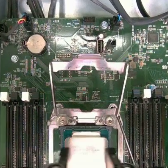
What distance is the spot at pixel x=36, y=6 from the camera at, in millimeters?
191 millimeters.
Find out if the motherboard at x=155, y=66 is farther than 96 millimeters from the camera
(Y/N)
Y.
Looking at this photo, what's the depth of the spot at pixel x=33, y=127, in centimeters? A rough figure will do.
17 centimeters.
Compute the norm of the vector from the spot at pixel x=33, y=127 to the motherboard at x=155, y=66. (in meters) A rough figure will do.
0.14 meters.
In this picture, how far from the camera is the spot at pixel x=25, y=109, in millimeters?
167 millimeters.
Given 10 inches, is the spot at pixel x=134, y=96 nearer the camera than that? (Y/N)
Y.
